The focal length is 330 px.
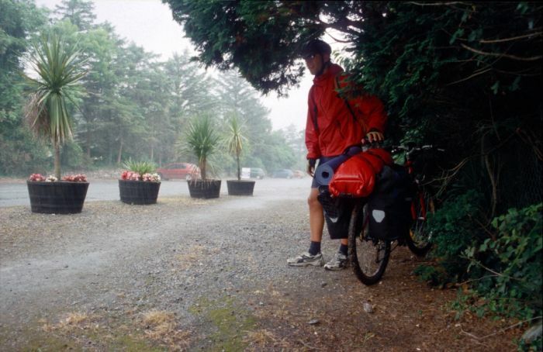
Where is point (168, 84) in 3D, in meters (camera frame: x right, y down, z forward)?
(-11.15, -9.97, 35.66)

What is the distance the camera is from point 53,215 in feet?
19.6

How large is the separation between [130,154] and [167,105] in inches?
273

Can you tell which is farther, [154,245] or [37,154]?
[37,154]

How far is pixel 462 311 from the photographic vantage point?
212 cm

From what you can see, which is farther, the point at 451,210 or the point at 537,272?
the point at 451,210

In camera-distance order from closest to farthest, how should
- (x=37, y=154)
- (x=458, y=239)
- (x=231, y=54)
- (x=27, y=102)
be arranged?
(x=458, y=239)
(x=231, y=54)
(x=27, y=102)
(x=37, y=154)

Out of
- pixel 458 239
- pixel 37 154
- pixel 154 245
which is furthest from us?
pixel 37 154

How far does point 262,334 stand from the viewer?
2.00 meters

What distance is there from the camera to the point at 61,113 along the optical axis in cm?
664

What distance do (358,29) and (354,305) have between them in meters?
2.19

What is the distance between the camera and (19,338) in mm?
1954

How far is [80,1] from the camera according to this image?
3142cm

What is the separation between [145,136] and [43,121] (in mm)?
26767

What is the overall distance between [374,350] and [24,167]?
25980mm

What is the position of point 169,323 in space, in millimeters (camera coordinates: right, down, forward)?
(-661, 957, 2129)

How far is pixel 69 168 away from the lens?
85.6ft

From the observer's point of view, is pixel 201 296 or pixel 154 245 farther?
pixel 154 245

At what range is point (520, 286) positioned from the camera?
5.38 ft

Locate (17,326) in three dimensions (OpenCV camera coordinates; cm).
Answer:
(-162, 96, 210)

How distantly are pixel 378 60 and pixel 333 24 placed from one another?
627mm

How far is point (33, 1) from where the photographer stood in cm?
2147

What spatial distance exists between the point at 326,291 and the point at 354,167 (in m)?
1.03
